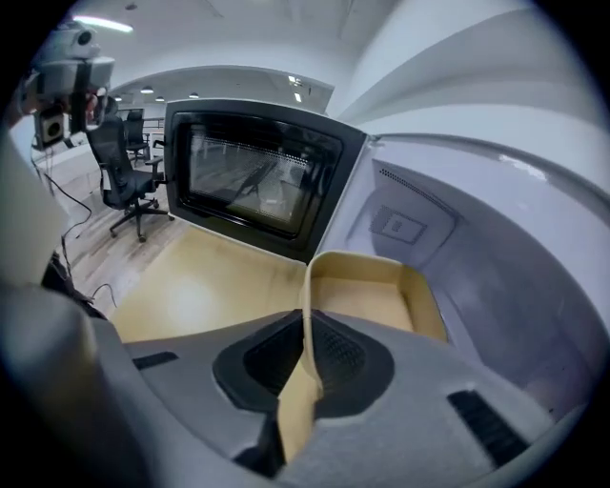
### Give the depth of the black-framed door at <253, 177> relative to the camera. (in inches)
approx. 8.6 inches

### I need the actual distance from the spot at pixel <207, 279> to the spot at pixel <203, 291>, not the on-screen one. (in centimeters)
approx. 2.2 centimeters

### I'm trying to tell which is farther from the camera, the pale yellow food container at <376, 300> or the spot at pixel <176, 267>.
the spot at pixel <176, 267>

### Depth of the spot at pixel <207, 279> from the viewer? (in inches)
approx. 8.0 inches

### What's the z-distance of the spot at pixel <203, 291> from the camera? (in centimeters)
approx. 18.6 centimeters

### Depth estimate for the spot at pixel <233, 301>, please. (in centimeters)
approx. 19.3 centimeters

